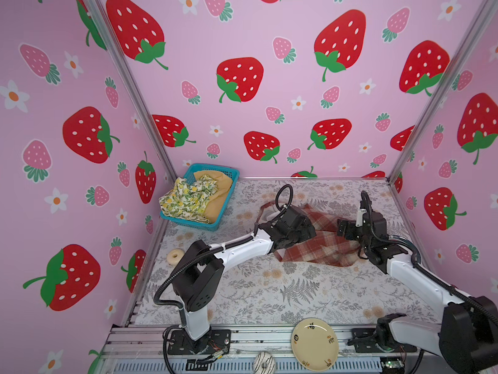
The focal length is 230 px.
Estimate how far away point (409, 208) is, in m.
1.140
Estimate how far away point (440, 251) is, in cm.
92.3
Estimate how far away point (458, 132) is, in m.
0.828
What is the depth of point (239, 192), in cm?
118.8
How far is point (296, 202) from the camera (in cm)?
114.3
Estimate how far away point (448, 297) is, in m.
0.453
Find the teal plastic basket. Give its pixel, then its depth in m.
(213, 225), 0.941 m
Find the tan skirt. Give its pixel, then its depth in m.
(214, 208), 1.095 m
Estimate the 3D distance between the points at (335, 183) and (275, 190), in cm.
32.9
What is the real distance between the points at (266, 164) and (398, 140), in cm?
65.2
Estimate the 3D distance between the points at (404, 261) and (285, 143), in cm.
74.6
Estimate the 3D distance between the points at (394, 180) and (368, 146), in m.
0.290
